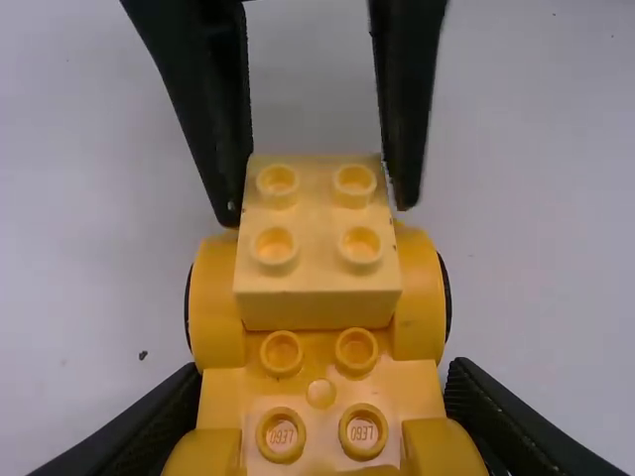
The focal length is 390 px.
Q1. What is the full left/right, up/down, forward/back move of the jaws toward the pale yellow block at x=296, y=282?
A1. left by 0.6 cm; up by 3.3 cm; back by 0.6 cm

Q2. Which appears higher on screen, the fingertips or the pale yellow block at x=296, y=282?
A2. the pale yellow block at x=296, y=282

